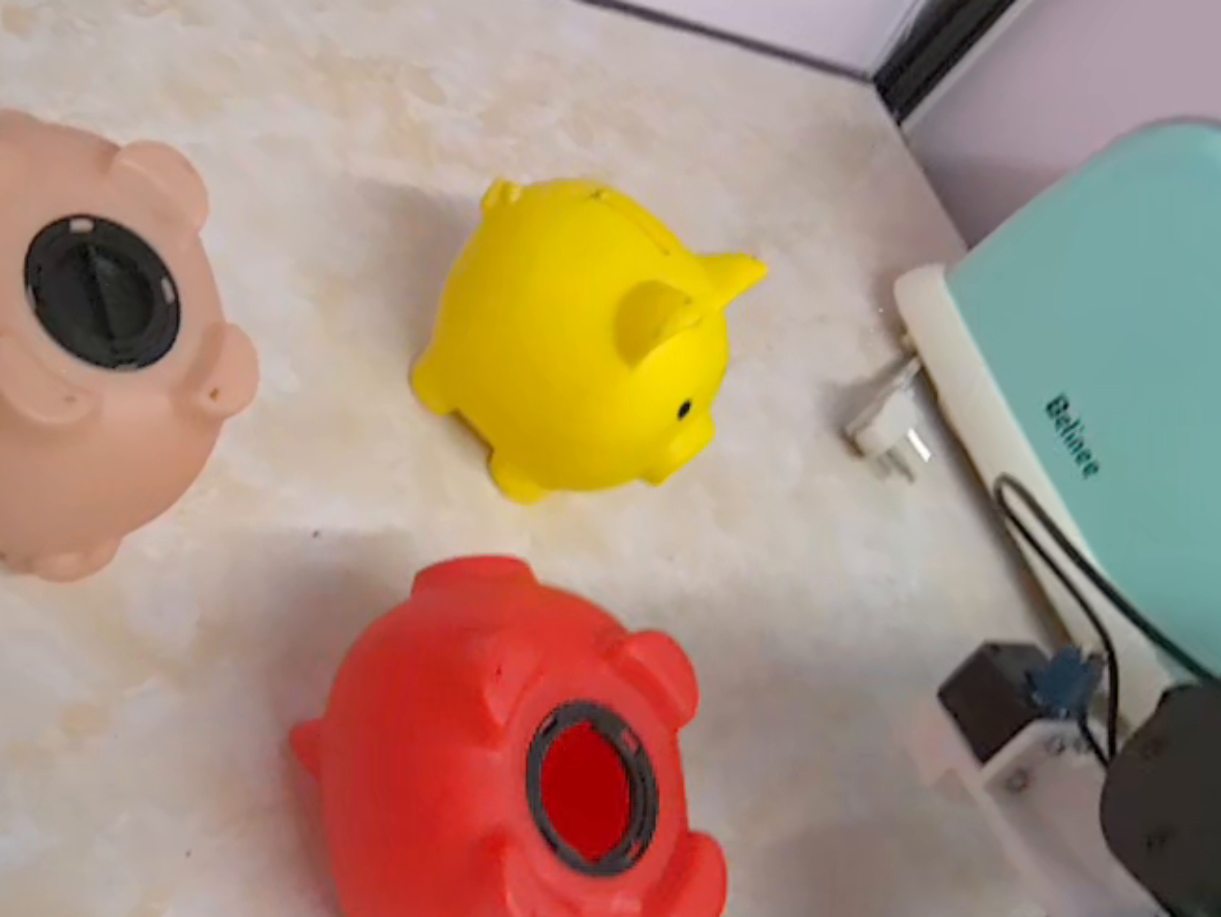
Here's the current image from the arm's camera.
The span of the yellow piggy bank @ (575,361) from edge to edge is 4.2 in.
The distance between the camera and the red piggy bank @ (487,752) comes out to 12.4 in.
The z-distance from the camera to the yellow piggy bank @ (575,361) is 17.9 in.
